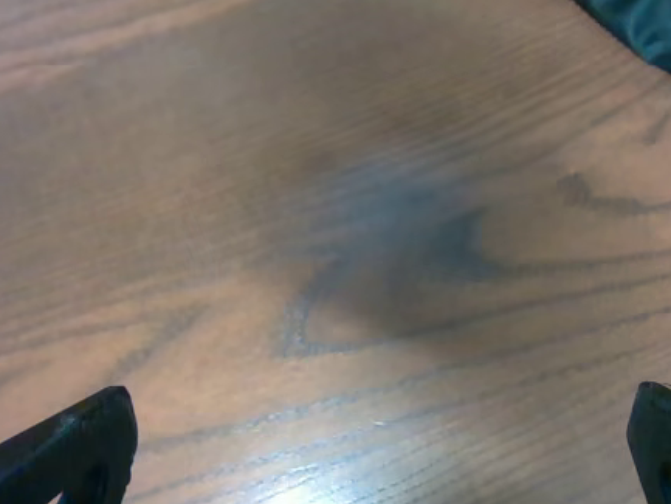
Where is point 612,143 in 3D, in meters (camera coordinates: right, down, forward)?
(0.152, -0.059, 0.261)

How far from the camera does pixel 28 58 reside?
33.9cm

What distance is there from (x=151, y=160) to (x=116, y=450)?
0.239 metres

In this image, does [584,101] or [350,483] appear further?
[584,101]

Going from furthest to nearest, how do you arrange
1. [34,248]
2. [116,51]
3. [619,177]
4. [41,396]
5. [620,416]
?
[116,51]
[34,248]
[41,396]
[619,177]
[620,416]

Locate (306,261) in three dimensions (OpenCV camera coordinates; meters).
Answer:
(-0.015, 0.005, 0.272)

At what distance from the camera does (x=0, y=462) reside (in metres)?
0.070

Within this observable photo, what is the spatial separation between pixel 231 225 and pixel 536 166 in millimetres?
171

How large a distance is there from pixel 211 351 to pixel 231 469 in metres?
0.058

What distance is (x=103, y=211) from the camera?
0.987ft

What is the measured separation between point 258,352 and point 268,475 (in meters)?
0.059

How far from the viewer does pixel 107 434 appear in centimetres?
9.1

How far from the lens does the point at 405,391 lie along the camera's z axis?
24.6cm

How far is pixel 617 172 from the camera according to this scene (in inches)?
10.10

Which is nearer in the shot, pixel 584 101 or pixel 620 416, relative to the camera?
pixel 620 416

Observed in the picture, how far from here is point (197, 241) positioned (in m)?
0.286

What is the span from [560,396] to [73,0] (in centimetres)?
38.6

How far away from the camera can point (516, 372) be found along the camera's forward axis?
0.787ft

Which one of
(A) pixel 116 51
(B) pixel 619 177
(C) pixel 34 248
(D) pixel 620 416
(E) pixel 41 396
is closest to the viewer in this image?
(D) pixel 620 416

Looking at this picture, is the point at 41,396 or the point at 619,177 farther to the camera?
the point at 41,396

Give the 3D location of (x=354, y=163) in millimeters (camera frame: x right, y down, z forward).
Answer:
(11, -50, 283)

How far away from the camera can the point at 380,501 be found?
0.236m

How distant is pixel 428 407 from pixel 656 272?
13.4cm
